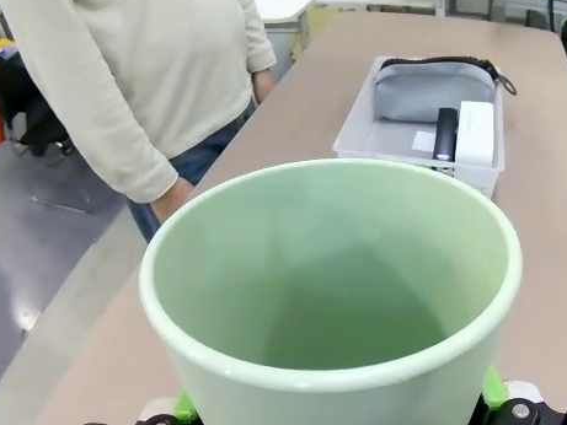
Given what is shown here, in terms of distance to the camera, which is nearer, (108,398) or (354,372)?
(354,372)

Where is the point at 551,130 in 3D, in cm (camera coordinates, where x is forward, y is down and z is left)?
(63.5, -13.6, -44.0)

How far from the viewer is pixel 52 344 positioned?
1.50 m

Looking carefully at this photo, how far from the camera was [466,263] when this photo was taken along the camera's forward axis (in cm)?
10.2

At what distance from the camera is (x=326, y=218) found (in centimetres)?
12.2

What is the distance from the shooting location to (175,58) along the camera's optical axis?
660 millimetres

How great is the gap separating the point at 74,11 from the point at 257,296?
592 millimetres

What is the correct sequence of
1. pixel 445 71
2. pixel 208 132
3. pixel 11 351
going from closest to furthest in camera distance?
pixel 445 71, pixel 208 132, pixel 11 351

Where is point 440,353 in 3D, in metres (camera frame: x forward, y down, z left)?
(0.063, 0.022, -0.024)

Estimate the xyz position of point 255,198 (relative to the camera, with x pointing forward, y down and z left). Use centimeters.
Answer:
(11.6, -0.4, 0.7)

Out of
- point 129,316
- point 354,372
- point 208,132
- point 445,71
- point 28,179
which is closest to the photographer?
point 354,372

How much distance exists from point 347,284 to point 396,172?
38 mm

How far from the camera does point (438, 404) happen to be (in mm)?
69

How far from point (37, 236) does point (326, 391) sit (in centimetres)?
226.6

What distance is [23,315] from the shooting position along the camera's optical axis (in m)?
1.62

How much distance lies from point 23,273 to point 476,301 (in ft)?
6.96

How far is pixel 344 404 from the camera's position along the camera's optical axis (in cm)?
6.3

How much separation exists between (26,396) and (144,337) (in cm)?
128.0

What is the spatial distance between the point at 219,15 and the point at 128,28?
6.80 inches

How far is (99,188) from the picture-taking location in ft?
7.08

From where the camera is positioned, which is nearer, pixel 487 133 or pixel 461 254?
pixel 461 254

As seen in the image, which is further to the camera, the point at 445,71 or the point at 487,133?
the point at 445,71

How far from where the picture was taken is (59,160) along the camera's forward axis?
8.003 feet
